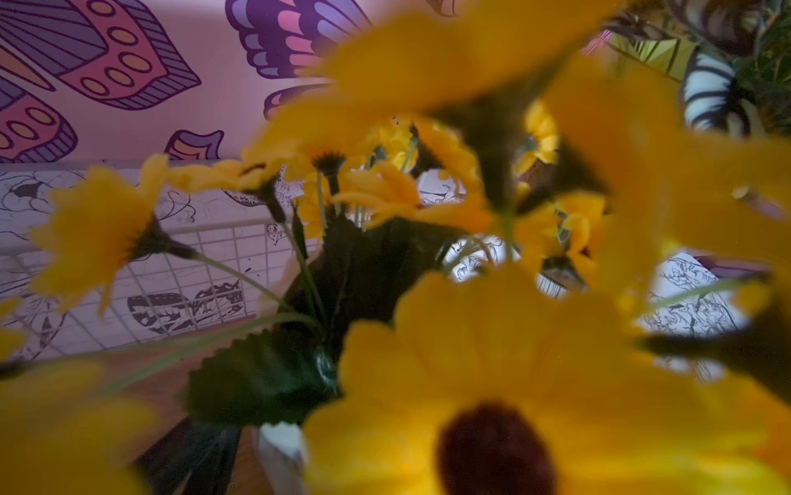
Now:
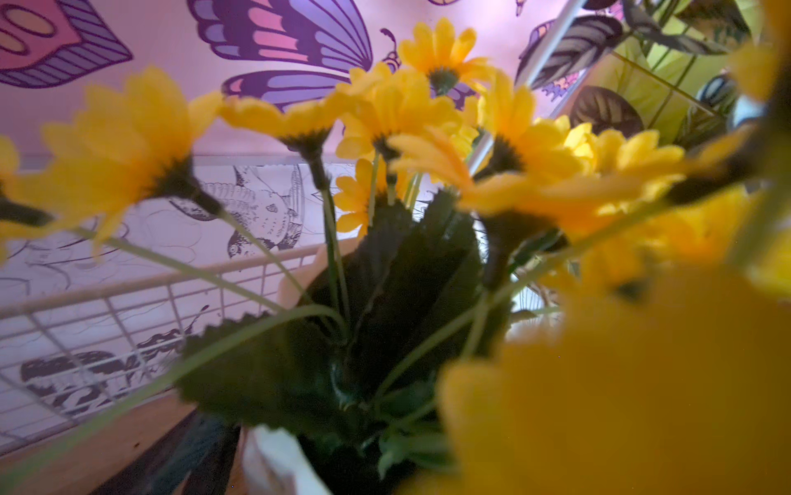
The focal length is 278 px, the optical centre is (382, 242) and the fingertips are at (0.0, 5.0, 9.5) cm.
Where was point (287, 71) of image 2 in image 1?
[315, 85]
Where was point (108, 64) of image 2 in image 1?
[184, 89]
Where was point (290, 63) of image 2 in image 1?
[317, 78]
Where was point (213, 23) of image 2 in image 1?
[257, 50]
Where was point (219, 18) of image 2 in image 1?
[262, 46]
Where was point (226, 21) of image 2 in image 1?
[267, 48]
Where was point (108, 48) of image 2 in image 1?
[184, 76]
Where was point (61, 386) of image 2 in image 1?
[152, 313]
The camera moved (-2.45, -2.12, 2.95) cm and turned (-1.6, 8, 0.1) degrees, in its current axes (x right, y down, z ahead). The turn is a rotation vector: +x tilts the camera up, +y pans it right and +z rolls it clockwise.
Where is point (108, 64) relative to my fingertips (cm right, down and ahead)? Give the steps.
Same point in image 1: (184, 89)
Lens distortion: small
Corrected for the turn = (184, 89) rotated by (1.6, -8, -0.1) degrees = (114, 59)
Parallax in x = 114 - 108 = 6 px, too small to triangulate
Estimated depth ≈ 17.6 cm
Right of the camera ≈ -17.4 cm
Down from the camera ≈ -10.6 cm
Offset = (right, down, depth) - fingertips = (-17.4, -10.6, 17.6) - (0.0, 5.0, 9.5) = (-17.4, -15.6, 8.1) cm
Between the fingers? no
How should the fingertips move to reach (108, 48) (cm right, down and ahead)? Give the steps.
Same point in image 1: (184, 76)
Lens distortion: small
Corrected for the turn = (184, 76) rotated by (1.6, -8, -0.1) degrees = (113, 44)
Parallax in x = 113 - 108 = 5 px, too small to triangulate
Estimated depth ≈ 17.1 cm
Right of the camera ≈ -16.9 cm
Down from the camera ≈ -11.3 cm
Offset = (right, down, depth) - fingertips = (-16.9, -11.3, 17.1) - (0.0, 5.0, 9.5) = (-16.9, -16.3, 7.6) cm
Between the fingers? no
